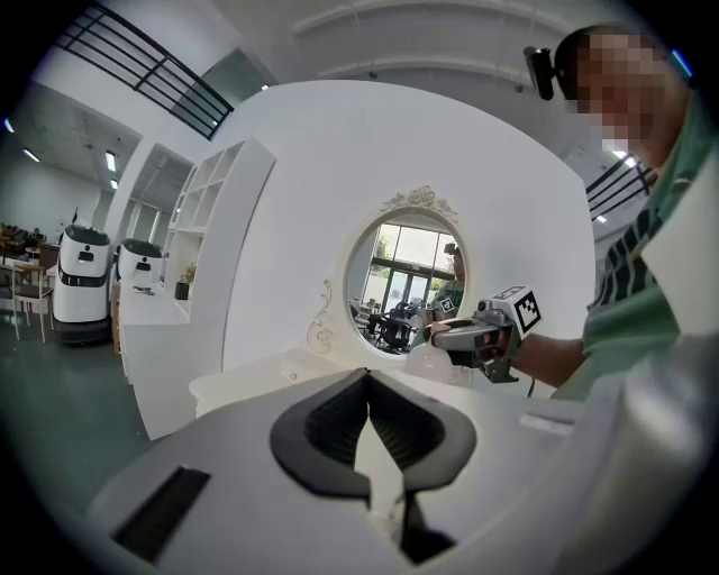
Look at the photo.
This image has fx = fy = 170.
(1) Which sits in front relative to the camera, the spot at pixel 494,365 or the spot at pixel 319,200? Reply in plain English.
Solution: The spot at pixel 494,365 is closer to the camera.
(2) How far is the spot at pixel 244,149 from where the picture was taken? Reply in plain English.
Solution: The camera is 71.5 cm from the spot at pixel 244,149.
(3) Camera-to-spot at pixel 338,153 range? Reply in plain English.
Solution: The spot at pixel 338,153 sits about 76.9 cm away.
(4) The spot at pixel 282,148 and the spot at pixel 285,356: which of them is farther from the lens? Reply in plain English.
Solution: The spot at pixel 282,148, it's more distant.
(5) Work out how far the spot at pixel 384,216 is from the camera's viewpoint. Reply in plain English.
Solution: I'd estimate 64.5 cm.
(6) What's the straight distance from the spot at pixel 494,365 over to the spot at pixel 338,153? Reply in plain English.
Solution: Looks like 106.9 cm.
